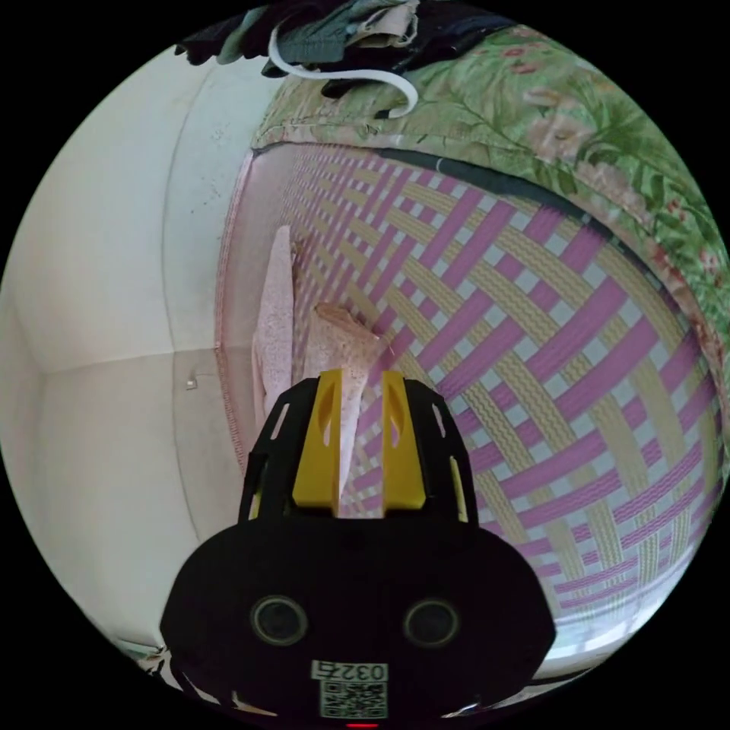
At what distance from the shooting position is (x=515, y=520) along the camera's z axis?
10.5cm

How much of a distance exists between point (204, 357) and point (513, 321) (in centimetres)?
237.7

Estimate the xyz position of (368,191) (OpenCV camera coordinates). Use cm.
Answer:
(0.3, -20.2, 18.6)

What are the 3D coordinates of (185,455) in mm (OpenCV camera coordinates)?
(-1509, 670, 1344)

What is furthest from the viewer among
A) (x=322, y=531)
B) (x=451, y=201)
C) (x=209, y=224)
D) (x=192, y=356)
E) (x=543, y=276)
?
(x=192, y=356)

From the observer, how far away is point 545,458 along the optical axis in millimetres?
96

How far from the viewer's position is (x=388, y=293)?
0.604ft

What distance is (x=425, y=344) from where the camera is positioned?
16.1 centimetres

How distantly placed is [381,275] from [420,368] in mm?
95

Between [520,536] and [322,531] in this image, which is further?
[520,536]

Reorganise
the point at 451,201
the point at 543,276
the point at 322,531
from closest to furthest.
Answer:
the point at 322,531, the point at 543,276, the point at 451,201

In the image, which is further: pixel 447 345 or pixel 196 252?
pixel 196 252

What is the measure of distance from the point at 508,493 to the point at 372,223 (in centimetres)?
26.1

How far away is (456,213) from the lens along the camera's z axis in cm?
12.2

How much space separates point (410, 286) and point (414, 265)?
0.018 meters

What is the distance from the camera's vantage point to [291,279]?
327mm

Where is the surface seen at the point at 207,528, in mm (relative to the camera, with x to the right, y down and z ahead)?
(-1258, 1207, 1161)

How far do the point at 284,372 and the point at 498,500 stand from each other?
1.219 ft

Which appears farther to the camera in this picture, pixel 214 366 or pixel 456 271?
pixel 214 366

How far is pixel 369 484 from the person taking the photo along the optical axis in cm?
22.8

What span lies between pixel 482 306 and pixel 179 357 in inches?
97.34

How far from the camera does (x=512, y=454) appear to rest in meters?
0.113

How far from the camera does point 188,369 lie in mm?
1662
